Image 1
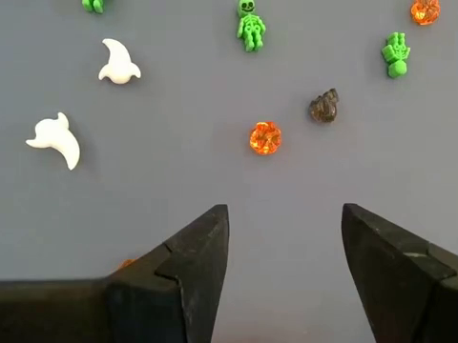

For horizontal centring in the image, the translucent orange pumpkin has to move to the left.
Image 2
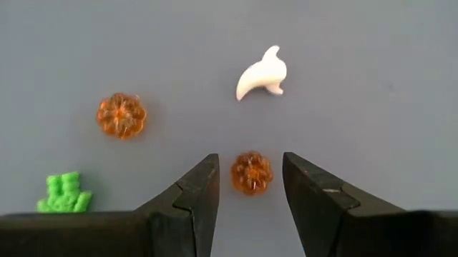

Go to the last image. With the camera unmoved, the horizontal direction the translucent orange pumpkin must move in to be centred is right.
